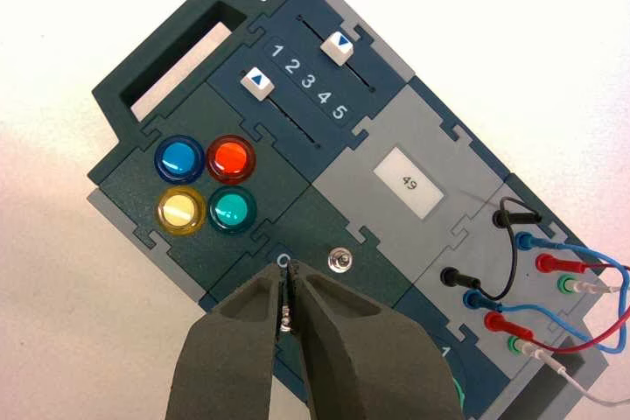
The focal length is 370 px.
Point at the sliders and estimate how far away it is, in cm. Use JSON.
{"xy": [258, 83], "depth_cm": 24.4}
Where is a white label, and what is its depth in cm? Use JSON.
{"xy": [409, 183], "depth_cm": 26.7}
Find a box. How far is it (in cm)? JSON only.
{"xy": [304, 201], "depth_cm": 26.0}
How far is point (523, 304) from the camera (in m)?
0.268
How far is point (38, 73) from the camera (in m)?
0.335
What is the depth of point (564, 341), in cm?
28.3
